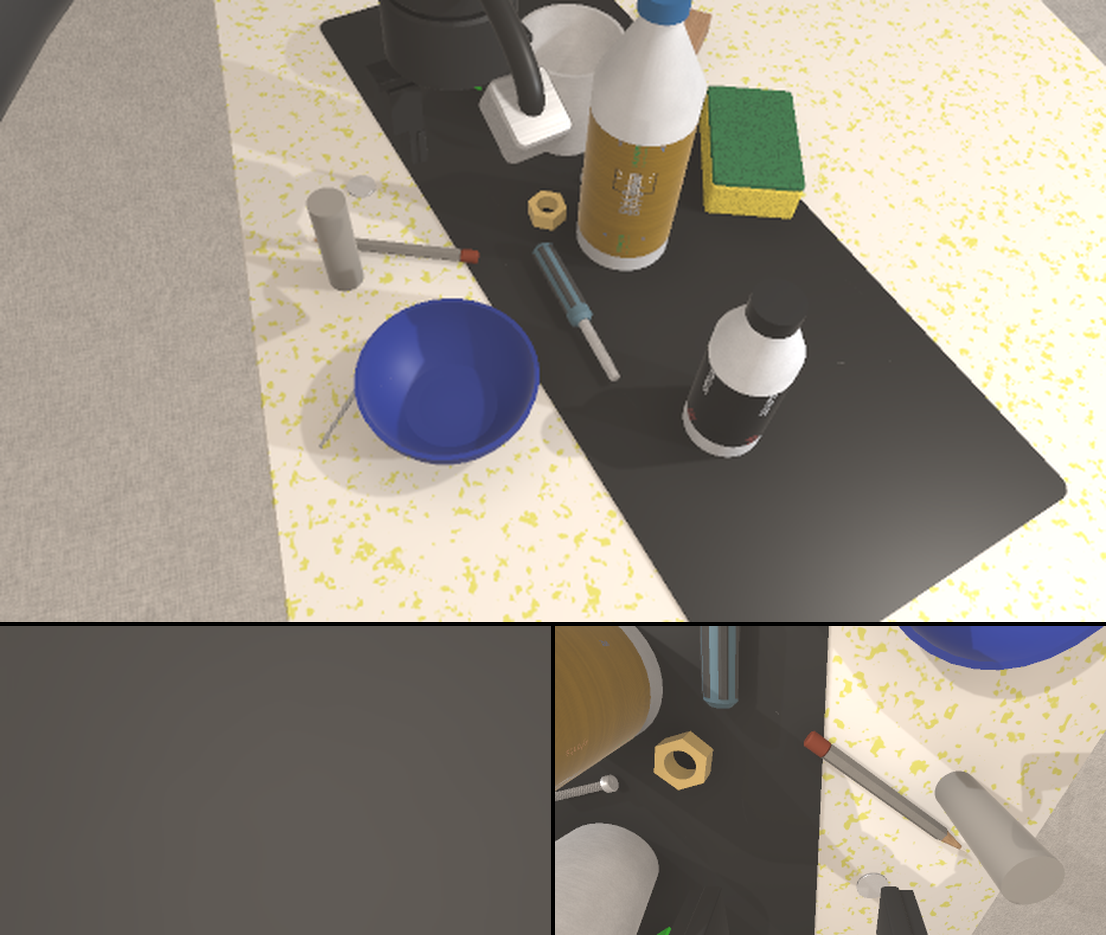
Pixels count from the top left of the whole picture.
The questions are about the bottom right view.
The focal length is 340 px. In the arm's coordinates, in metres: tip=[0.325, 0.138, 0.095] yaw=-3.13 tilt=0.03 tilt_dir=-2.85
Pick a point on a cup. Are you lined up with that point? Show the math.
Cup: at (580, 914)
Spot straight below the gripper: (806, 781)
Error right in the picture ≈ -0.096 m
Error up in the picture ≈ -0.031 m
Picture right, in the arm's axes = (cos(yaw), sin(yaw)) = (cos(-3.13), sin(-3.13)) = (-1.000, -0.012)
Picture up, in the arm's axes = (-sin(yaw), cos(yaw)) = (0.012, -1.000)
Move = error right × picture right + error up × picture up = -0.096 × (-1.000, -0.012) + (-0.031) × (0.012, -1.000) = (0.096, 0.032) m
New position = tip + move = (0.325, 0.138) + (0.096, 0.032) = (0.421, 0.170) m
Length of the move = √(0.096² + 0.032²) = 0.101 m
Lined up (within 0.02 m)? 0.101 ≥ 0.02, so no
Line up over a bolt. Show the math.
Bolt: at (605, 783)
Spot straight below the gripper: (806, 781)
Error right in the picture ≈ -0.108 m
Error up in the picture ≈ 0.003 m
Picture right, in the arm's axes = (cos(yaw), sin(yaw)) = (cos(-3.13), sin(-3.13)) = (-1.000, -0.012)
Picture up, in the arm's axes = (-sin(yaw), cos(yaw)) = (0.012, -1.000)
Move = error right × picture right + error up × picture up = -0.108 × (-1.000, -0.012) + 0.003 × (0.012, -1.000) = (0.108, -0.002) m
New position = tip + move = (0.325, 0.138) + (0.108, -0.002) = (0.433, 0.136) m
Length of the move = √(0.108² + (-0.002)²) = 0.108 m
Lined up before moving (within 0.02 m)? 0.108 ≥ 0.02, so no
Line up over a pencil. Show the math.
Pencil: at (878, 788)
Spot straight below the gripper: (806, 781)
Error right in the picture ≈ 0.042 m
Error up in the picture ≈ 0.000 m
Picture right, in the arm's axes = (cos(yaw), sin(yaw)) = (cos(-3.13), sin(-3.13)) = (-1.000, -0.012)
Picture up, in the arm's axes = (-sin(yaw), cos(yaw)) = (0.012, -1.000)
Move = error right × picture right + error up × picture up = 0.042 × (-1.000, -0.012) + 0.000 × (0.012, -1.000) = (-0.042, -0.001) m
New position = tip + move = (0.325, 0.138) + (-0.042, -0.001) = (0.283, 0.137) m
Length of the move = √((-0.042)² + (-0.001)²) = 0.042 m
Lined up before moving (within 0.02 m)? 0.042 ≥ 0.02, so no
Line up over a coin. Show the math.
Coin: at (871, 884)
Spot straight below the gripper: (806, 781)
Error right in the picture ≈ 0.045 m
Error up in the picture ≈ -0.079 m
Picture right, in the arm's axes = (cos(yaw), sin(yaw)) = (cos(-3.13), sin(-3.13)) = (-1.000, -0.012)
Picture up, in the arm's axes = (-sin(yaw), cos(yaw)) = (0.012, -1.000)
Move = error right × picture right + error up × picture up = 0.045 × (-1.000, -0.012) + (-0.079) × (0.012, -1.000) = (-0.046, 0.078) m
New position = tip + move = (0.325, 0.138) + (-0.046, 0.078) = (0.279, 0.216) m
Length of the move = √((-0.046)² + 0.078²) = 0.091 m
Lined up before moving (within 0.02 m)? 0.091 ≥ 0.02, so no
